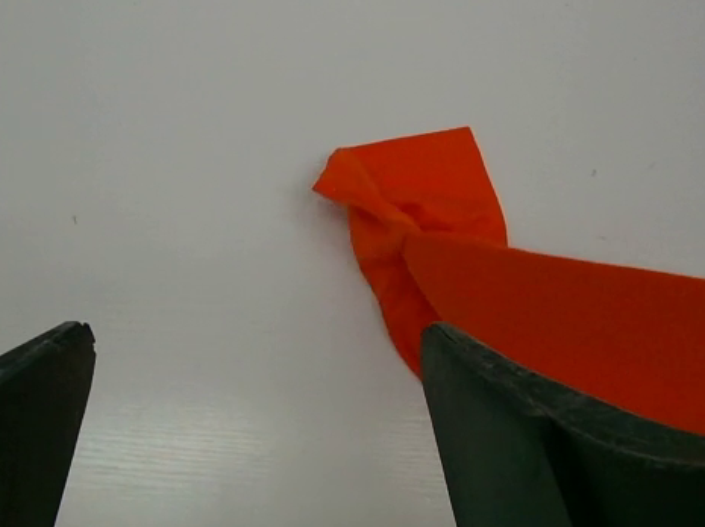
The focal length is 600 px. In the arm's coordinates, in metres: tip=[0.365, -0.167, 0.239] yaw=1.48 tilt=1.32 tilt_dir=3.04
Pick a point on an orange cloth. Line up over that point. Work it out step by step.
Orange cloth: pixel (660, 344)
Spot straight below the gripper: (260, 453)
Error right in the image ~ 0.236 m
Error up in the image ~ 0.057 m
Image right, in the arm's axes = (cos(yaw), sin(yaw)) = (cos(1.48), sin(1.48)) = (0.091, 0.996)
Image up, in the arm's axes = (-sin(yaw), cos(yaw)) = (-0.996, 0.091)
Move = error right * image right + error up * image up = 0.236 * (0.091, 0.996) + 0.057 * (-0.996, 0.091) = (-0.035, 0.240) m
New position = tip + move = (0.365, -0.167) + (-0.035, 0.240) = (0.330, 0.073) m
Distance to move = sqrt((-0.035)**2 + 0.240**2) = 0.243 m
Lined up before moving (within 0.02 m)? 0.243 >= 0.02, so no
